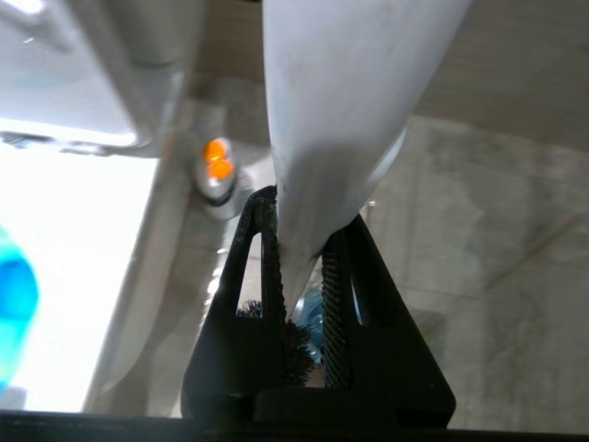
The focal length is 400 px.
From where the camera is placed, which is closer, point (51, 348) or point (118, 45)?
point (118, 45)

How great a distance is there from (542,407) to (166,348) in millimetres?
686

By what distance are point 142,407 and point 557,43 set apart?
88.7 centimetres

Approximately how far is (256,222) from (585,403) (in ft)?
2.94

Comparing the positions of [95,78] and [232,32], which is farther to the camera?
[232,32]

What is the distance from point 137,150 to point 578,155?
91.0 cm

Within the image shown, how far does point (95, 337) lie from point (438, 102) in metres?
0.71

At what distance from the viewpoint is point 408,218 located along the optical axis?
79.1 centimetres

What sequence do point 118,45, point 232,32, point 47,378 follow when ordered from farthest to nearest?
point 232,32
point 47,378
point 118,45

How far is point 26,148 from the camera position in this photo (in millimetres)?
338

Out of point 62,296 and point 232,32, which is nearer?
point 62,296

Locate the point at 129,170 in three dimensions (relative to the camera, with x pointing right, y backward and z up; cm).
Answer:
(-15.3, -35.2, 4.6)

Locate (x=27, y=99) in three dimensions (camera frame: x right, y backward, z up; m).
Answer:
(-0.190, -0.262, 0.087)

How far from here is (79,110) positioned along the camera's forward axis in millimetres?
272

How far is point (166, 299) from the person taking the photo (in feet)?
2.38

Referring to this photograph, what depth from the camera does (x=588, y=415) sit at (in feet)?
2.44

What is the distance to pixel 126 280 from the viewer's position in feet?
1.12

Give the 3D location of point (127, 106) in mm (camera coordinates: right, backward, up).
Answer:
(-120, -272, 82)

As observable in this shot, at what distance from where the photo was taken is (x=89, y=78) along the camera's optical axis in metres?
0.24

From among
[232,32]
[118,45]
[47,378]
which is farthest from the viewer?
[232,32]

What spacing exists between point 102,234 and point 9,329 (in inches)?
10.76

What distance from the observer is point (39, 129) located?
11.79 inches

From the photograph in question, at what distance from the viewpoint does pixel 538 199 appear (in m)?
0.83
